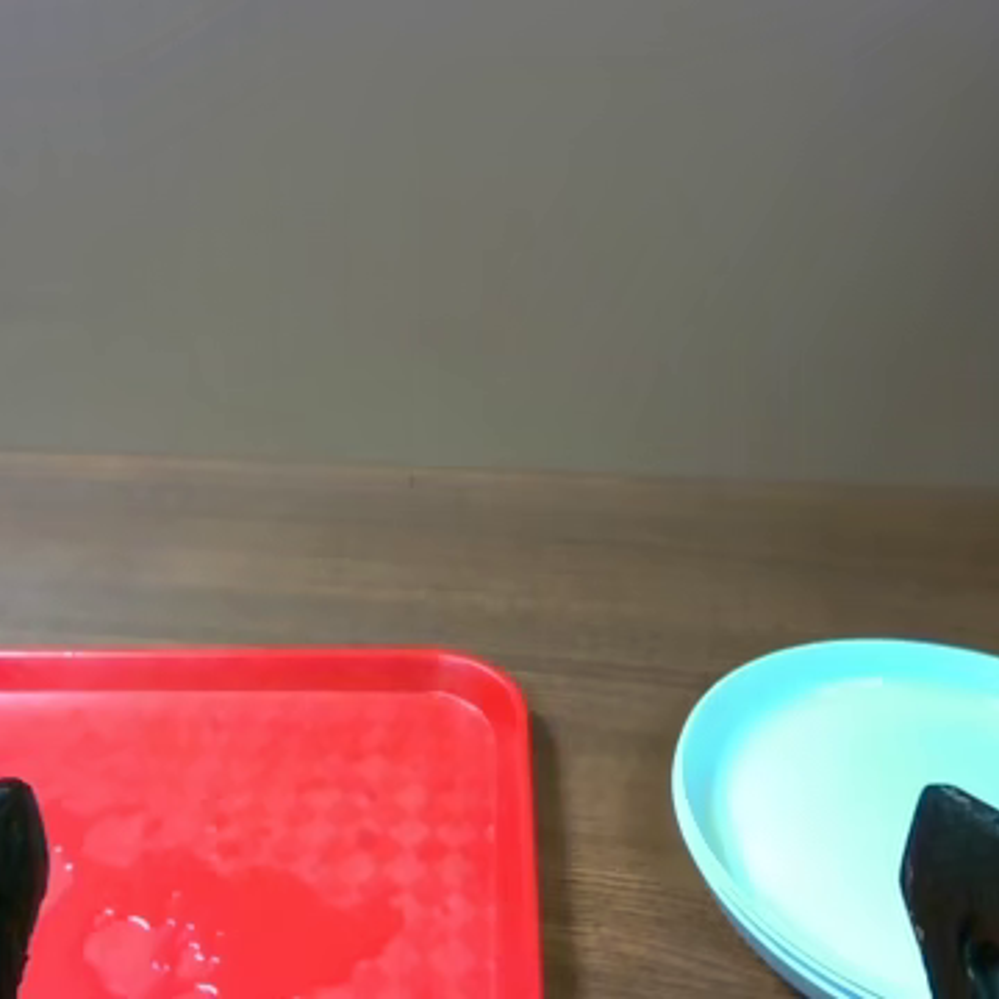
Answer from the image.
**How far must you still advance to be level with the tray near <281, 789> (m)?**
0.200 m forward.

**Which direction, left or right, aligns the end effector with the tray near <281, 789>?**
Left!

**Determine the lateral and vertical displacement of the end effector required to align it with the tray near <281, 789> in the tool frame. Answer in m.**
In the gripper frame, pointing the fingers straight at the tray near <281, 789> calls for a shift of 0.077 m left and 0.179 m down.

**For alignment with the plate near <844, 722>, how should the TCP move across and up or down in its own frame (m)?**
The gripper should go 0.151 m right and 0.167 m down.

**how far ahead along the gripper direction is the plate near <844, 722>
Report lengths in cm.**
22.6 cm along the approach axis.

